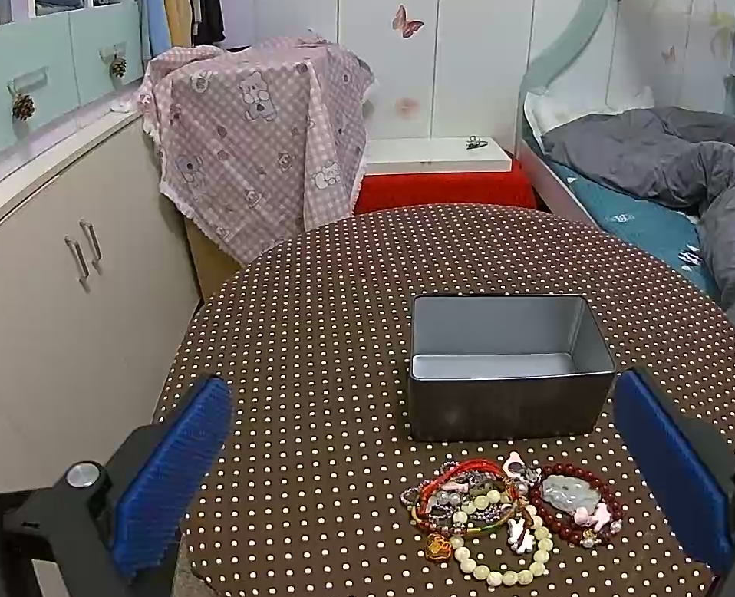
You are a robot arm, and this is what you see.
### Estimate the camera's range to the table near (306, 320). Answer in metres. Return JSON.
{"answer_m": 0.454}

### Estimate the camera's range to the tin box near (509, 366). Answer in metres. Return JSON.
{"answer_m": 0.385}

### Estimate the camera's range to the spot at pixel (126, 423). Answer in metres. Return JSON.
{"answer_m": 1.007}

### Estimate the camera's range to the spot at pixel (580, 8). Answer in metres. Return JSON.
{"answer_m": 1.508}

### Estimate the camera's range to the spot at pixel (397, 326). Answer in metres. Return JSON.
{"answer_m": 0.442}

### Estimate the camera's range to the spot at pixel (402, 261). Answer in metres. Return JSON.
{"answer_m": 0.533}

